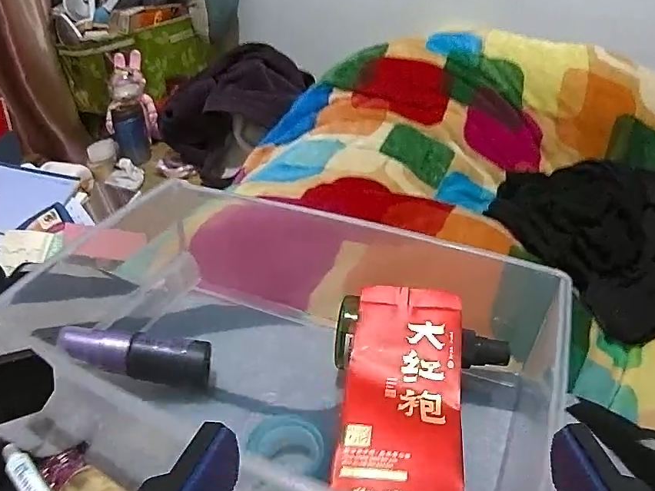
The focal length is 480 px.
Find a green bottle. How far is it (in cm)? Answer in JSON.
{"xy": [349, 326], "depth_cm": 25.0}
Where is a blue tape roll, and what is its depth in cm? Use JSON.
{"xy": [286, 441], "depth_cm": 22.4}
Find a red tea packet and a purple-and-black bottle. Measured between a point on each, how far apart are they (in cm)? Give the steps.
Red tea packet: pixel (405, 406), depth ≈ 21.0 cm
Purple-and-black bottle: pixel (136, 353), depth ≈ 22.2 cm
Difference across the image ≈ 14.0 cm
Depth difference = 22.2 - 21.0 = 1.2 cm
Distance = √(difference across the image² + depth difference²) = √(14.0² + 1.2²) = 14.1 cm
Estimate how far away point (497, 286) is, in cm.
25.2
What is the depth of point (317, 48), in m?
1.607
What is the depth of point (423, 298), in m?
0.250
